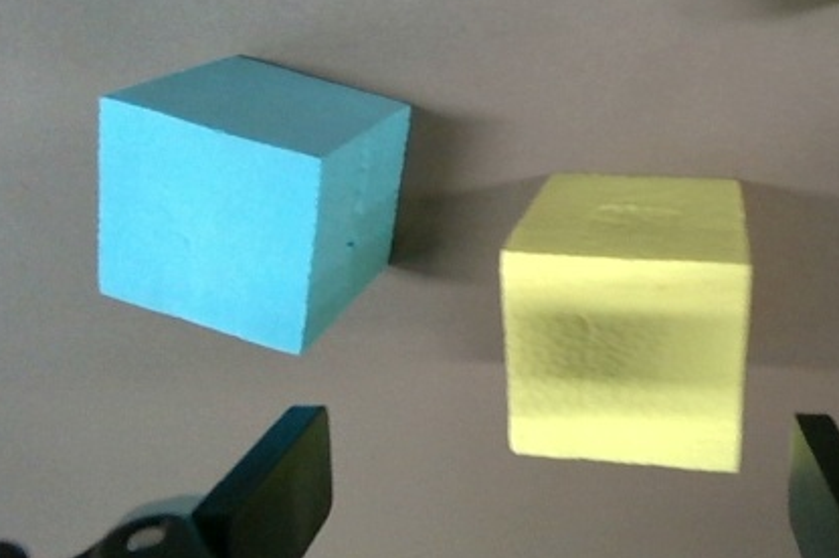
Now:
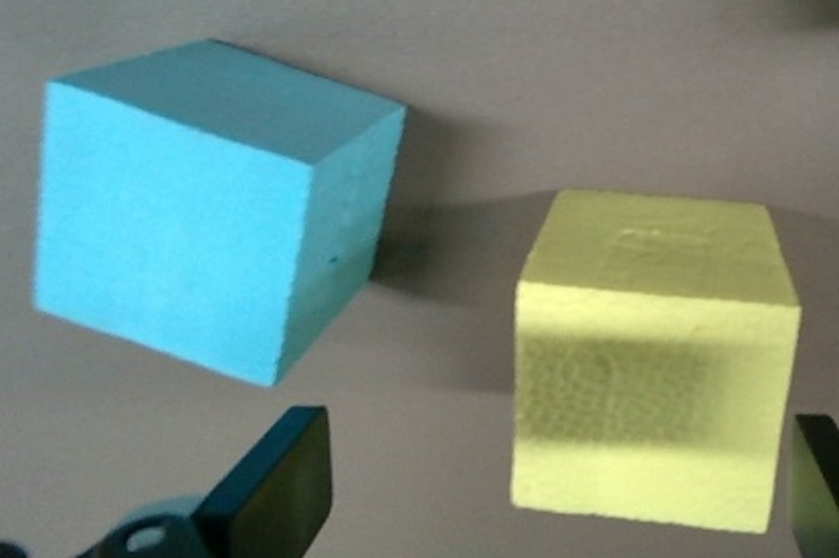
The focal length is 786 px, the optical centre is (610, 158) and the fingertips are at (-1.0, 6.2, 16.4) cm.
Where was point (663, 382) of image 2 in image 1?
[634, 337]
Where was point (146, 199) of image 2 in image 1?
[185, 195]
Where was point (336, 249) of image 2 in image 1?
[352, 234]
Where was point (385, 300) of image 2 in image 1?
[403, 281]
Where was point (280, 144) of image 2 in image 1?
[295, 142]
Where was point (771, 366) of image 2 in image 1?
[728, 318]
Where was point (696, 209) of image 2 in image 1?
[672, 185]
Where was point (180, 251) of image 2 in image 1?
[216, 239]
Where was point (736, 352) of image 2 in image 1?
[697, 307]
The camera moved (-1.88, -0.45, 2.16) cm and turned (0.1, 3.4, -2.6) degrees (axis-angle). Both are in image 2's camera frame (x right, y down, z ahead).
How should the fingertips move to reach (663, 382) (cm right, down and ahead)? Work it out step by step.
In image 1: (634, 337)
Lens distortion: small
With the camera's turn undone = (634, 337) rotated by (-0.1, -3.4, 2.6) degrees = (579, 338)
Disparity in x = 579 − 663 = -84 px
Pixels from centre = 579 − 610 = -31 px
Depth = (focal length × move right − pixels from centre × move ahead) ÷ disparity = (786 × (-1.88) − (-31) × 2.16) ÷ (-84) = (-1477.68 − (-66.96)) ÷ (-84) = -1410.72 ÷ (-84) = 16.8 cm
Right of the camera = (x − centre x) × depth ÷ focal length = (663 − 610) × 16.8 ÷ 786 = 1.1 cm
Down from the camera = (y − centre y) × depth ÷ focal length = (382 − 158) × 16.8 ÷ 786 = 4.8 cm
Offset = (right, down, depth) − fingertips = (1.1, 4.8, 16.8) − (-1.0, 6.2, 16.4) = (2.1, -1.4, 0.4) cm
Between the fingers? maybe
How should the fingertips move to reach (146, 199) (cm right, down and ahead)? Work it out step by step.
In image 1: (185, 195)
Lens distortion: small
With the camera's turn undone = (185, 195) rotated by (-0.1, -3.4, 2.6) degrees = (121, 177)
Disparity in x = 121 − 146 = -25 px
Pixels from centre = 121 − 610 = -489 px
Depth = (focal length × move right − pixels from centre × move ahead) ÷ disparity = (786 × (-1.88) − (-489) × 2.16) ÷ (-25) = (-1477.68 − (-1056.24)) ÷ (-25) = -421.44 ÷ (-25) = 16.9 cm
Right of the camera = (x − centre x) × depth ÷ focal length = (146 − 610) × 16.9 ÷ 786 = -10.0 cm
Down from the camera = (y − centre y) × depth ÷ focal length = (199 − 158) × 16.9 ÷ 786 = 0.9 cm
Offset = (right, down, depth) − fingertips = (-10.0, 0.9, 16.9) − (-1.0, 6.2, 16.4) = (-9.0, -5.3, 0.5) cm
Between the fingers? no
